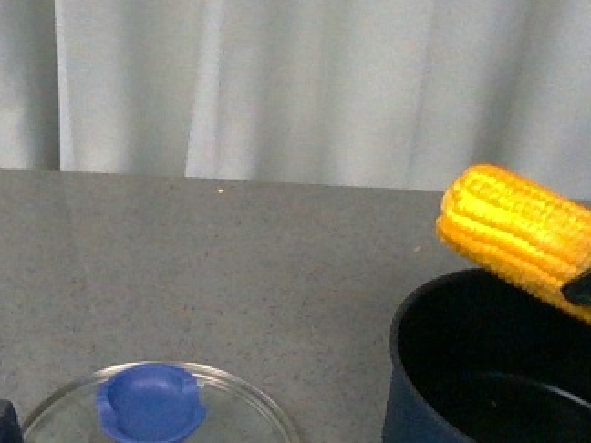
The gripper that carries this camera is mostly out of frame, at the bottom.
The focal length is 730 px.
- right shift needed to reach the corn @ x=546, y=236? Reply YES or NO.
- YES.
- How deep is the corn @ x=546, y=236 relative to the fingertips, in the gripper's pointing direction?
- 210mm.
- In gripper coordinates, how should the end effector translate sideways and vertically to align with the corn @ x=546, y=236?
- Right by 127mm, then down by 74mm.
